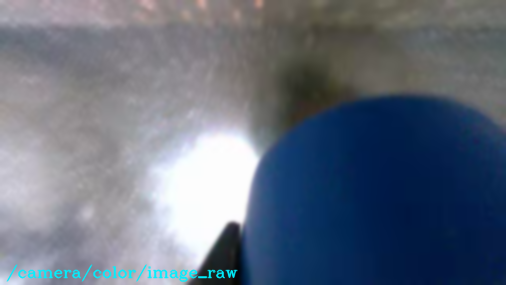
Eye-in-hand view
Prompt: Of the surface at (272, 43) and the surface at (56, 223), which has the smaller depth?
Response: The nearer to the camera, of the surface at (272, 43) and the surface at (56, 223), is the surface at (272, 43).

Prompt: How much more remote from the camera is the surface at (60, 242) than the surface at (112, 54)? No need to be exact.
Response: The depth of the surface at (60, 242) exceeds that of the surface at (112, 54) by 5 cm.

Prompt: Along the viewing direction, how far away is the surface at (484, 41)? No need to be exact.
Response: The surface at (484, 41) is at a depth of 11 cm.

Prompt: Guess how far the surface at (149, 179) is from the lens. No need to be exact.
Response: The surface at (149, 179) appears at a camera distance of 16 cm.

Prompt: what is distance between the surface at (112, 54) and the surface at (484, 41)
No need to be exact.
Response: From the surface at (112, 54) to the surface at (484, 41) it is 18 cm.

